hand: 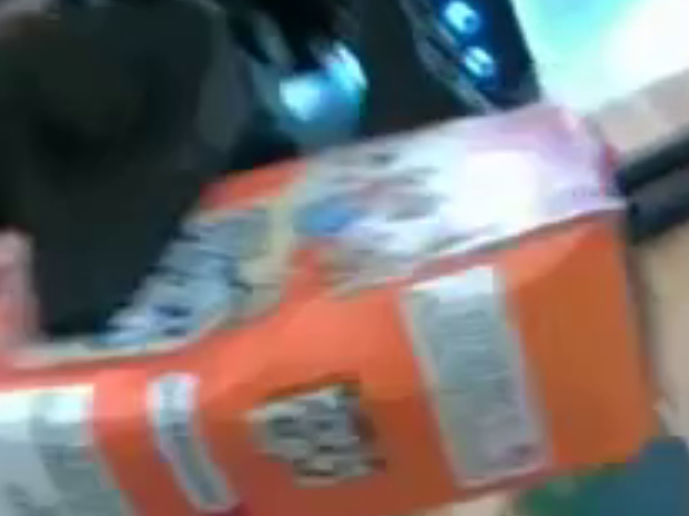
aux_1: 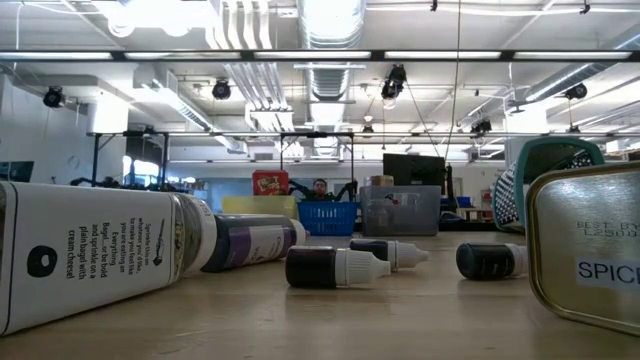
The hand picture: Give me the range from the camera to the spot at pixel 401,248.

0.17 m

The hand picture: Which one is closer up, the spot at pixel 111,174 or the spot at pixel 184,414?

the spot at pixel 184,414

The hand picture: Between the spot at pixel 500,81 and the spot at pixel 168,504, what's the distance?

2.47 m

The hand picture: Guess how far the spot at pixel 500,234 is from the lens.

0.16 m

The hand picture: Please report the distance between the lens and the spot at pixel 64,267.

0.20 m

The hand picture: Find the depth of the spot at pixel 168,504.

0.16 m

